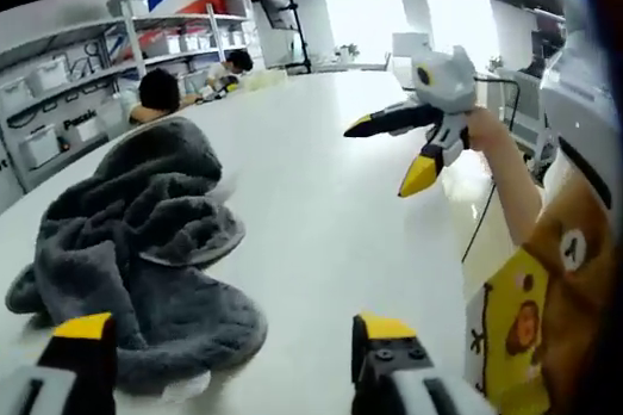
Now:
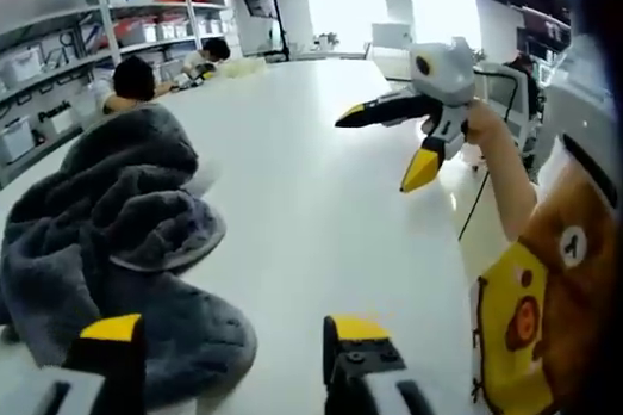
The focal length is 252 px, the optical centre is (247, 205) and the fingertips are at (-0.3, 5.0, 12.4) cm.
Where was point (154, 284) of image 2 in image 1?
[179, 276]
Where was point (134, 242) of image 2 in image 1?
[163, 240]
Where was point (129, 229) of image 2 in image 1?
[159, 228]
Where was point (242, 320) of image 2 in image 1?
[255, 308]
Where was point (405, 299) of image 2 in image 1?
[405, 296]
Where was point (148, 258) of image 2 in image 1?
[176, 254]
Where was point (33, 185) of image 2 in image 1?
[69, 188]
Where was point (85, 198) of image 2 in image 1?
[119, 201]
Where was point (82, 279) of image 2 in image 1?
[116, 270]
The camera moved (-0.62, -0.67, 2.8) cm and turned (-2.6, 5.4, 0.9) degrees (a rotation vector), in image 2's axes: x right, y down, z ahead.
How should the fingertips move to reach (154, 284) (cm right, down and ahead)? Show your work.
Match in image 1: (179, 276)
Lens distortion: too large to triangulate
Estimated depth ≈ 17.8 cm
Right of the camera ≈ -7.2 cm
Down from the camera ≈ 6.1 cm
Offset = (right, down, depth) − fingertips = (-7.2, 6.1, 17.8) − (-0.3, 5.0, 12.4) = (-6.9, 1.1, 5.4) cm
Between the fingers? no
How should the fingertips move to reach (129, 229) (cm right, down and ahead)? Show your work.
Match in image 1: (159, 228)
Lens distortion: small
Corrected for the turn = (159, 228) rotated by (2.6, -5.4, -0.9) degrees = (132, 219)
Shift in y = 219 − 229 = -10 px
Pixels from centre = 219 − 205 = 14 px
Depth = (focal length × move down − pixels from centre × move ahead) ÷ shift = (252 × (-0.67) − 14 × 2.8) ÷ (-10) = (-168.84 − 39.2) ÷ (-10) = -208.04 ÷ (-10) = 20.8 cm
Right of the camera ≈ -10.6 cm
Down from the camera ≈ 2.1 cm
Offset = (right, down, depth) − fingertips = (-10.6, 2.1, 20.8) − (-0.3, 5.0, 12.4) = (-10.3, -2.9, 8.4) cm
Between the fingers? no
